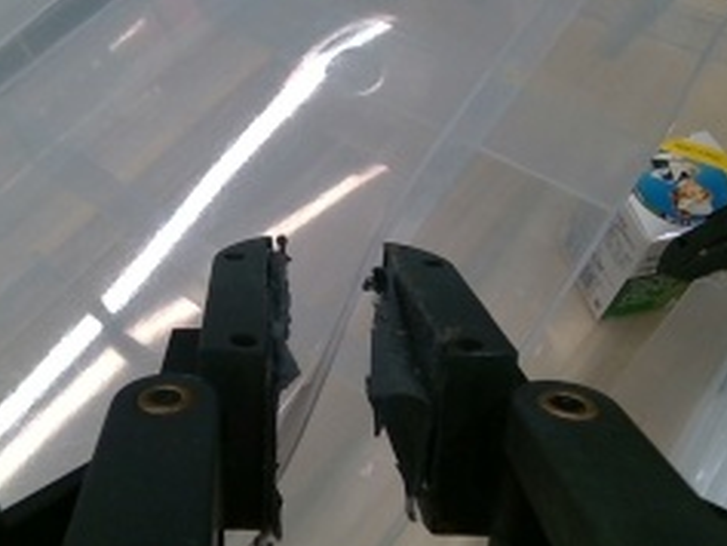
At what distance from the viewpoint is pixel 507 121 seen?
376 millimetres

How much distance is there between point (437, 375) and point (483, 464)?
12 mm

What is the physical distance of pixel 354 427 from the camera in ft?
0.939

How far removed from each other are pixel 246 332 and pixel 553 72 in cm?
35.5

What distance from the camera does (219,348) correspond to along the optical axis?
0.258 feet

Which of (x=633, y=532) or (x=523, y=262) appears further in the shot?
(x=523, y=262)

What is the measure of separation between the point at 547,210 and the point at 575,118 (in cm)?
6.5

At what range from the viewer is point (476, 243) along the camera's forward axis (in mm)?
336

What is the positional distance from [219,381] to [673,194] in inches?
9.16

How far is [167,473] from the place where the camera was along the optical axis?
2.39 inches

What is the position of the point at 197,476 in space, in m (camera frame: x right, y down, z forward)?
(-0.016, 0.019, 0.061)

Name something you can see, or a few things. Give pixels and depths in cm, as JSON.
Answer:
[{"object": "little carton", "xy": [676, 207], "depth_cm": 26.3}]

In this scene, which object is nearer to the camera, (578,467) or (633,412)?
(578,467)

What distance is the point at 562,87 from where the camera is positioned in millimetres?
388

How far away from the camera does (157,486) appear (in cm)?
5.9

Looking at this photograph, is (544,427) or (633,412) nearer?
(544,427)

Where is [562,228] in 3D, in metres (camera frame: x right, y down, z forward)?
(0.095, -0.022, 0.339)

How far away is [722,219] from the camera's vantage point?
8.82 inches
